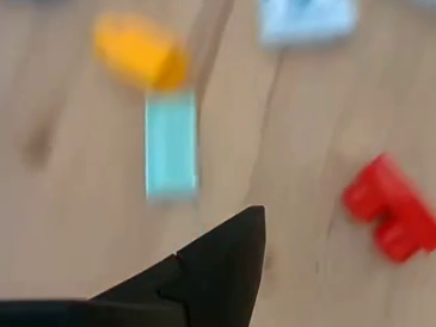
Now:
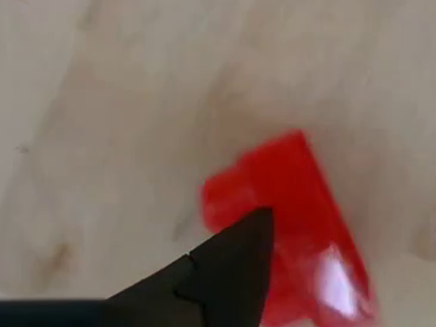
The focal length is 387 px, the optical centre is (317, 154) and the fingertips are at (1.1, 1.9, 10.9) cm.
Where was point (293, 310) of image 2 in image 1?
[409, 246]
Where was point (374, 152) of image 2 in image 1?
[419, 154]
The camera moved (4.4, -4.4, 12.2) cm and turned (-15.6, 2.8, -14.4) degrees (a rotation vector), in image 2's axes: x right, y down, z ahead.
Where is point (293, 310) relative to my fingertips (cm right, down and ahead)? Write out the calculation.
Match in image 1: (409, 246)
Lens distortion: small
Corrected for the turn = (409, 246) rotated by (15.6, -2.8, 14.4) degrees = (375, 156)
Shift in y = 156 - 310 = -154 px
Pixels from centre = 156 - 154 = 2 px
Depth = (focal length * move down - pixels from centre * move ahead) / shift = (387 * (-4.4) - 2 * 12.2) / (-154) = (-1702.8 - 24.4) / (-154) = -1727.2 / (-154) = 11.2 cm
Right of the camera = (x - centre x) * depth / focal length = (293 - 317) * 11.2 / 387 = -0.7 cm
Down from the camera = (y - centre y) * depth / focal length = (310 - 154) * 11.2 / 387 = 4.5 cm
Offset = (right, down, depth) - fingertips = (-0.7, 4.5, 11.2) - (1.1, 1.9, 10.9) = (-1.8, 2.6, 0.3) cm
Between the fingers? no
